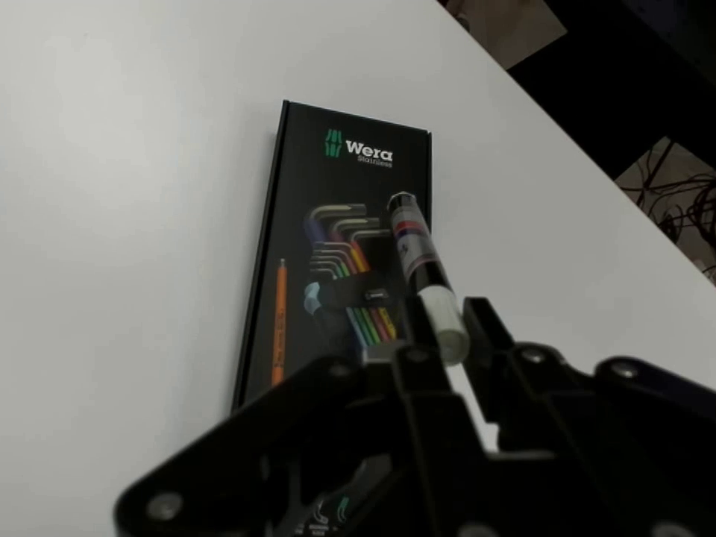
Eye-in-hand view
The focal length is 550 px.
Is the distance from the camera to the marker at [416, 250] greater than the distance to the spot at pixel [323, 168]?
No

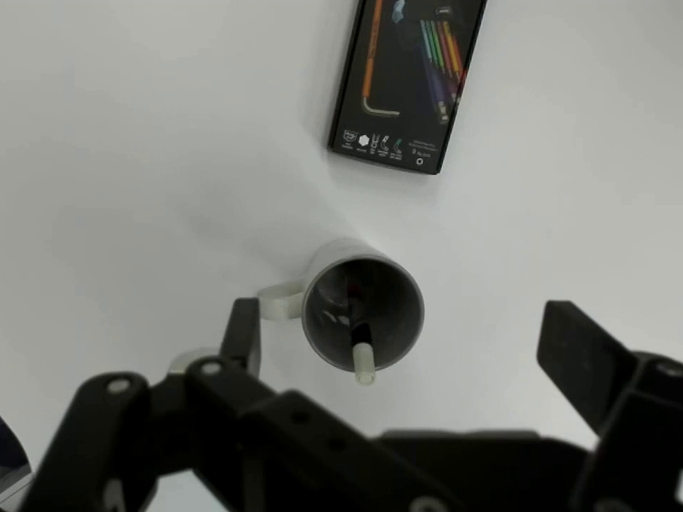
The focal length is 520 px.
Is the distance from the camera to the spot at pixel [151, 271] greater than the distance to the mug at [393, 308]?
Yes

